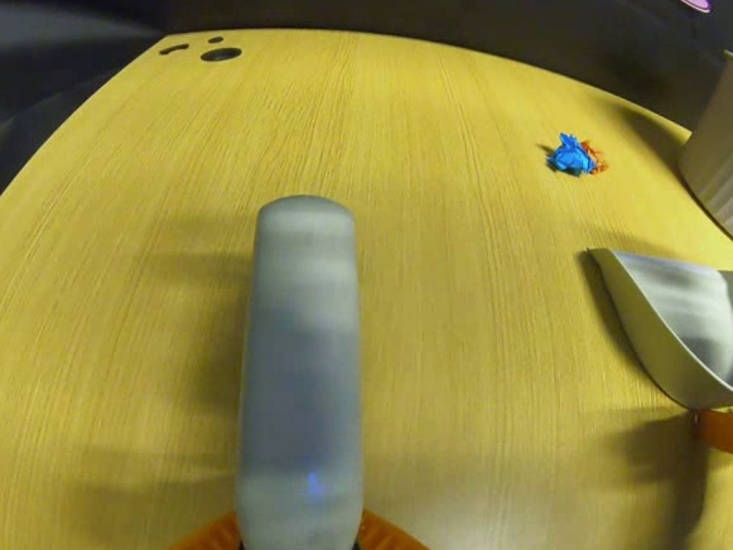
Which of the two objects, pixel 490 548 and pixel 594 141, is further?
pixel 594 141

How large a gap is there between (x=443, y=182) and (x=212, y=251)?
185 mm

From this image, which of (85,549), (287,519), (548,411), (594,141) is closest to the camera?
(287,519)

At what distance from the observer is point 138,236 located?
0.807ft

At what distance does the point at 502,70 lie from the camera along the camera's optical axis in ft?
1.598

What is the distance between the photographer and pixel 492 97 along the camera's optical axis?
422 mm

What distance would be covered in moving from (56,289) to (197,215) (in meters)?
0.116

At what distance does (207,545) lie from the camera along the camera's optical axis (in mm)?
87

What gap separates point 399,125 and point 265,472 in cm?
34.4

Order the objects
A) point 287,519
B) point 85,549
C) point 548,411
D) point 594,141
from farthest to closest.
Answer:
point 594,141
point 548,411
point 85,549
point 287,519

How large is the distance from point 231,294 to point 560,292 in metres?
0.219

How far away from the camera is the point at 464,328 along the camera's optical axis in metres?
0.234

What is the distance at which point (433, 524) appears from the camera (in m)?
0.164

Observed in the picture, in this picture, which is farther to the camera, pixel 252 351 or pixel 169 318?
pixel 169 318

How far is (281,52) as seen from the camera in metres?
0.447

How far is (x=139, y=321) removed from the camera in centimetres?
20.8

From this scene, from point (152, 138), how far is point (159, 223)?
5.12 inches

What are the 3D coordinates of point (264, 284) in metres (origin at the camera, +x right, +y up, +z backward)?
(-0.033, -0.003, -0.127)

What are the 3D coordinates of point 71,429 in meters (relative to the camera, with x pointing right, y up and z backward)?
(-0.160, -0.093, -0.161)

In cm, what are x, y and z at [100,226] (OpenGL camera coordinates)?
(-19.1, 4.8, -24.8)

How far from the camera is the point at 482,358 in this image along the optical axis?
0.732 feet

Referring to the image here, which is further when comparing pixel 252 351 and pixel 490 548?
pixel 490 548

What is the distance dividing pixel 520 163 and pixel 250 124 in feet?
0.808
